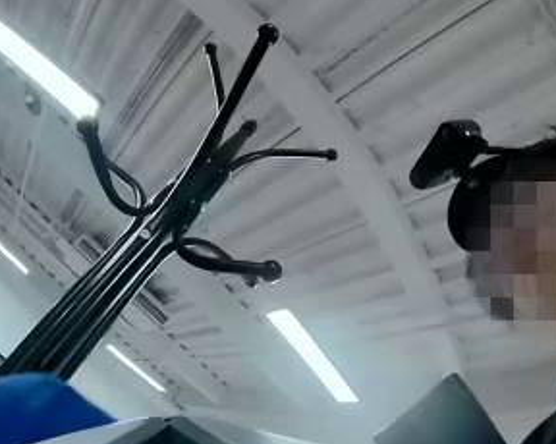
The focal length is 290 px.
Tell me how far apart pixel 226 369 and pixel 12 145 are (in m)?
4.272

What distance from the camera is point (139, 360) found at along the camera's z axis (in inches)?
149.20

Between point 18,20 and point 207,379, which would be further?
point 207,379

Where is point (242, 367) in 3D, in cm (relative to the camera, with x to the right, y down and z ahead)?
(-40.5, 204.6, 383.1)

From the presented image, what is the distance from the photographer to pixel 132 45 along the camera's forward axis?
1708mm

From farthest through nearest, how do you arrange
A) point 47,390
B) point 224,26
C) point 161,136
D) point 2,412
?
point 161,136 → point 224,26 → point 47,390 → point 2,412

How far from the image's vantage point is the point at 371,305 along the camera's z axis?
257.0 centimetres

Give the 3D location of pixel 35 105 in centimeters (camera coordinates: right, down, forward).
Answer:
(-152.0, -88.8, 147.4)

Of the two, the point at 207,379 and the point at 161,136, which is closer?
the point at 161,136

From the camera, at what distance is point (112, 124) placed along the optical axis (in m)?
2.097

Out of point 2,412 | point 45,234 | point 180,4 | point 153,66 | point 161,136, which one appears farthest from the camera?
point 45,234

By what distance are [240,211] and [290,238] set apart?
1.470ft

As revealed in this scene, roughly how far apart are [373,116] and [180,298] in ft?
8.902

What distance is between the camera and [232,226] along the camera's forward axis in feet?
8.121

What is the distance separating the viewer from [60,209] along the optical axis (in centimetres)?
284.5

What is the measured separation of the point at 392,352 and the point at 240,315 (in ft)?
5.172

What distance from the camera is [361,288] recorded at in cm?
249.6

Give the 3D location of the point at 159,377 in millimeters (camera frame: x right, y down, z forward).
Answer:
(-1752, 2483, 3927)

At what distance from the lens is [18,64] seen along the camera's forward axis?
47.99 inches

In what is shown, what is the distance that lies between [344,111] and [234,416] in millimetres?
4189

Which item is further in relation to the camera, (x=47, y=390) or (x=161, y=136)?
(x=161, y=136)

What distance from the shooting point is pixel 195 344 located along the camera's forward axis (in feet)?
12.655

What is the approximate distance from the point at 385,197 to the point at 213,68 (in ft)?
4.669
